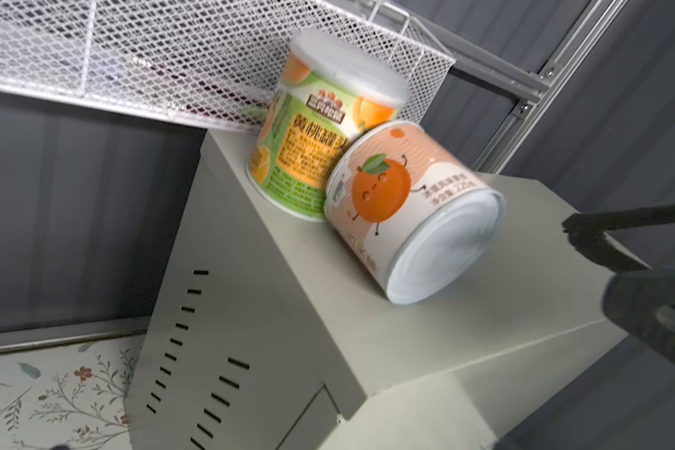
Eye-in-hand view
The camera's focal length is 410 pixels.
The physical width of the peach-labelled tin at <411, 208> comes out to 9 centimetres.
In this image, the depth of the peach-labelled tin at <411, 208> is roughly 20 centimetres.
